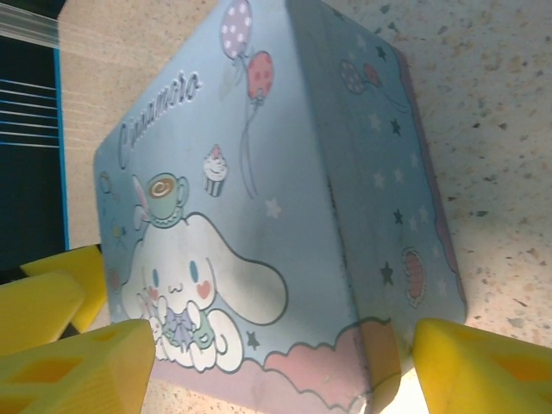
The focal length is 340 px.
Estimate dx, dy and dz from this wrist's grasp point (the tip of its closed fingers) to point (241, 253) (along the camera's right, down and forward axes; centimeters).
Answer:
(-1.2, -2.2, 1.0)

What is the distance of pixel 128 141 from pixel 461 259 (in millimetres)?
155

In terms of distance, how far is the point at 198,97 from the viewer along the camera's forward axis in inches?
4.56

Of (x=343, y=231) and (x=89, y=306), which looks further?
(x=89, y=306)

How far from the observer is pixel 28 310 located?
0.111 meters

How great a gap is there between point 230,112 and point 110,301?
14.8 cm

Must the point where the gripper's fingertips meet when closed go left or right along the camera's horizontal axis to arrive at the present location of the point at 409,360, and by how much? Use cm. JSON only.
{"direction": "right", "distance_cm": 3.4}

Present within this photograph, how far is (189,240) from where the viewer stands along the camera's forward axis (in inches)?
4.92

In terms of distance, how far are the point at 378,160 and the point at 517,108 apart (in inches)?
2.20

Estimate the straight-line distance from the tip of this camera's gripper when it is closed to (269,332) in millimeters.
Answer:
4

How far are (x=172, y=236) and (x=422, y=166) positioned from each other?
10.0cm

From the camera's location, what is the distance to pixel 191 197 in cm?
12.3

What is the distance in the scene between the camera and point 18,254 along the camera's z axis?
1.964 feet

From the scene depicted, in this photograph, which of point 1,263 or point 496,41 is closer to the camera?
point 496,41

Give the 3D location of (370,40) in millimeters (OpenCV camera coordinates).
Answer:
(33, -61, 119)

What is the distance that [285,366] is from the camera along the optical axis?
0.091 m

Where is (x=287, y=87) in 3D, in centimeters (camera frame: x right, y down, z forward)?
(0.3, -3.1, 8.6)

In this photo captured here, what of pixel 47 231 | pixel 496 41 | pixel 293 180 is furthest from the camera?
pixel 47 231

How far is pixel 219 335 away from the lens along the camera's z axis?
114mm

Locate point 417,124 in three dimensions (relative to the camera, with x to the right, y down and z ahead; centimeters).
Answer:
(5.6, -3.4, 13.3)

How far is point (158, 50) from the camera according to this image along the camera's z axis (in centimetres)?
30.4

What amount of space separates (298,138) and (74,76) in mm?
566

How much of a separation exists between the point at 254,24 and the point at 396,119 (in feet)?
0.190

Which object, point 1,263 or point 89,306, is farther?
point 1,263

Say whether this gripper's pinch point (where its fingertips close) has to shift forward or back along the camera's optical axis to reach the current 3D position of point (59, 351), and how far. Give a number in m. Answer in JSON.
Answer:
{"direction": "back", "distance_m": 0.020}

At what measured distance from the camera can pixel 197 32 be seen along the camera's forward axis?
11.5 cm

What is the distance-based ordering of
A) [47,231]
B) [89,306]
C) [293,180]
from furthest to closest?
[47,231] > [89,306] > [293,180]
